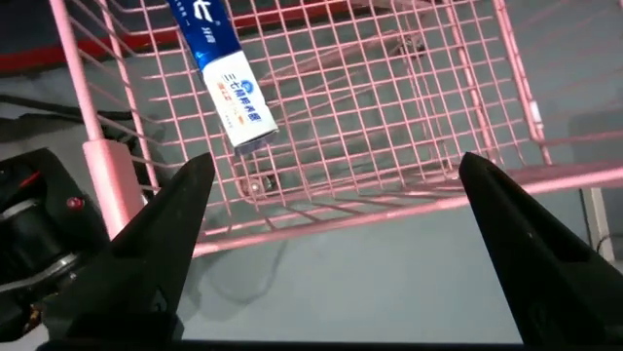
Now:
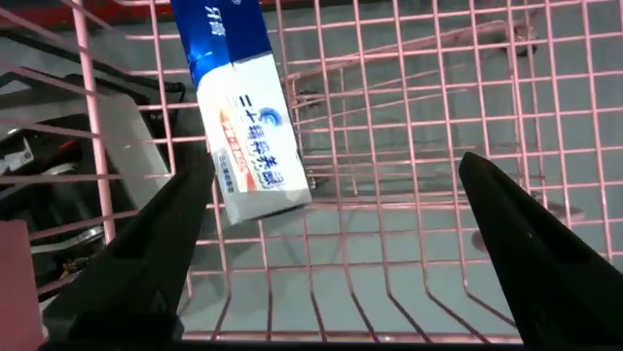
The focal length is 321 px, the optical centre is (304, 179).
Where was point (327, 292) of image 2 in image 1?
[296, 280]
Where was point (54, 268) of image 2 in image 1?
[20, 313]
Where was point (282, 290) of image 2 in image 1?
[255, 287]
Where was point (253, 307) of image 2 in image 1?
[231, 309]
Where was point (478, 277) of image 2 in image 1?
[417, 238]
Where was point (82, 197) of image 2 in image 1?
[48, 230]
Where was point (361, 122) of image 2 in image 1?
[299, 126]
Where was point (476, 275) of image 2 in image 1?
[415, 237]
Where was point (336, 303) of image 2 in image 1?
[305, 288]
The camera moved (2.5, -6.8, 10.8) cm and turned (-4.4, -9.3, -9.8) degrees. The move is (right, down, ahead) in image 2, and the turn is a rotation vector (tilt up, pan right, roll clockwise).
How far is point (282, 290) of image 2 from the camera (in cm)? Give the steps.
Same point in image 1: (255, 287)
Lens distortion: small
Corrected for the turn = (255, 287) rotated by (4.4, 9.3, 9.8) degrees = (293, 254)
Shift in y = 254 - 290 = -36 px
Pixels from centre = 254 - 179 = 75 px
Depth = (focal length * move down - pixels from centre * move ahead) / shift = (321 * (-6.8) - 75 * 10.8) / (-36) = (-2182.8 - 810) / (-36) = -2992.8 / (-36) = 83.1 cm
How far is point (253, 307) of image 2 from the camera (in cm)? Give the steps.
Same point in image 1: (231, 309)
Lens distortion: small
Corrected for the turn = (231, 309) rotated by (4.4, 9.3, 9.8) degrees = (268, 269)
Shift in y = 269 - 307 = -38 px
Pixels from centre = 269 - 179 = 90 px
Depth = (focal length * move down - pixels from centre * move ahead) / shift = (321 * (-6.8) - 90 * 10.8) / (-38) = (-2182.8 - 972) / (-38) = -3154.8 / (-38) = 83.0 cm
